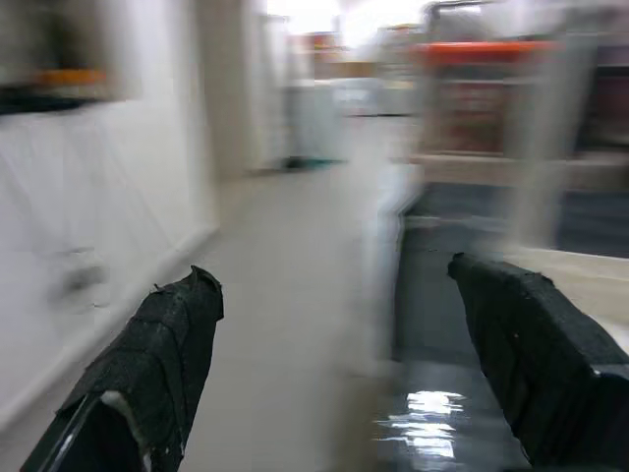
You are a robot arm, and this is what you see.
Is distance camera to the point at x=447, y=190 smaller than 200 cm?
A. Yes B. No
A
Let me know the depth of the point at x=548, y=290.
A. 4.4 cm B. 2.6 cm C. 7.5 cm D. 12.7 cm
C
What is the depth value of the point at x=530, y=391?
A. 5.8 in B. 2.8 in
B
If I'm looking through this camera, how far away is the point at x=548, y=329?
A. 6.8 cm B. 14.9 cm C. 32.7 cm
A
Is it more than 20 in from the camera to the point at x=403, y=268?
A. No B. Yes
B
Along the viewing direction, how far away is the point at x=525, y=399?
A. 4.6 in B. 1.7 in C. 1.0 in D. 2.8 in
D
